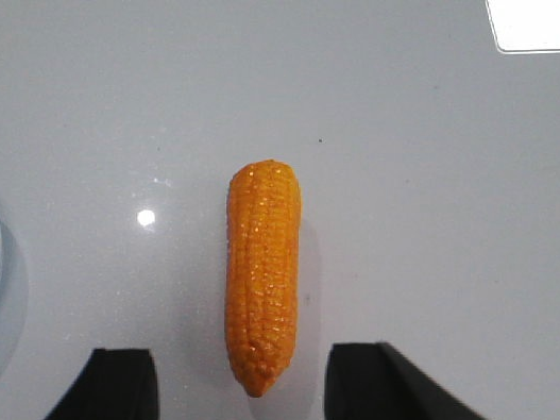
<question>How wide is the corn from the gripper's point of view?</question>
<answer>I'd say 3.7 centimeters.</answer>
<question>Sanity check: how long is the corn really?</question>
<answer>Maybe 12.6 centimeters.</answer>
